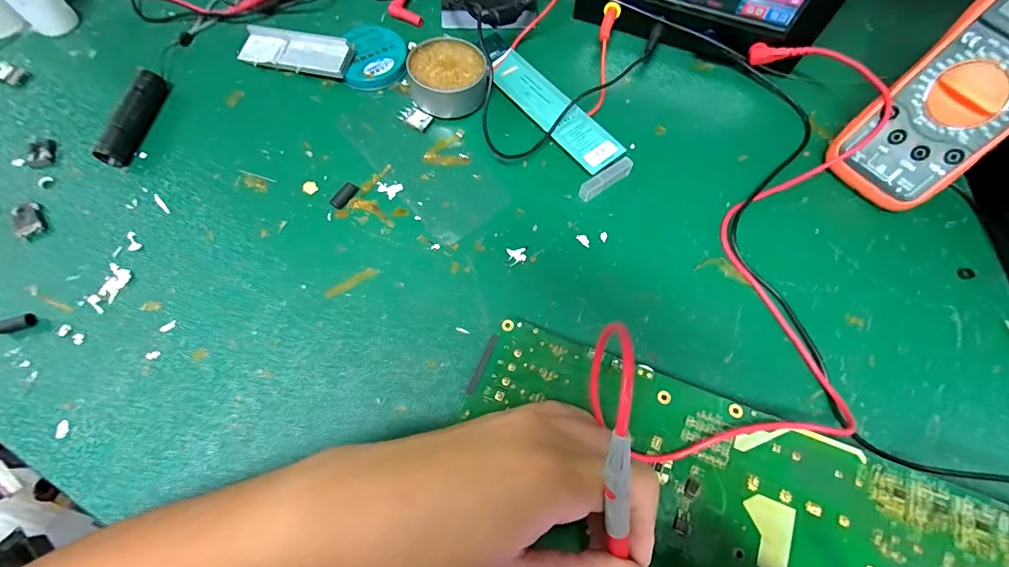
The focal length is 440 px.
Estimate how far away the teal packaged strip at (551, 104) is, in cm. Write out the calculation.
Opposite edges: (501, 56), (613, 161)
True size ≈ 12.9 cm
Apparent size = sqrt((613 - 501)^2 + (161 - 56)^2) = 154 px
Distance = focal length * true size / apparent size = 440 * 12.9 / 154 = 36.9 cm
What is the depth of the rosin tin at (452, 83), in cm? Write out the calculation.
Opposite edges: (446, 36), (446, 119)
True size ≈ 7.0 cm
Apparent size = 119 - 36 = 83 px
Distance = focal length * true size / apparent size = 440 * 7.0 / 83 = 37.1 cm
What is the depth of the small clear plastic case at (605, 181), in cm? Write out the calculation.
Opposite edges: (579, 196), (632, 161)
True size ≈ 5.1 cm
Apparent size = sqrt((632 - 579)^2 + (196 - 161)^2) = 64 px
Distance = focal length * true size / apparent size = 440 * 5.1 / 64 = 35.1 cm
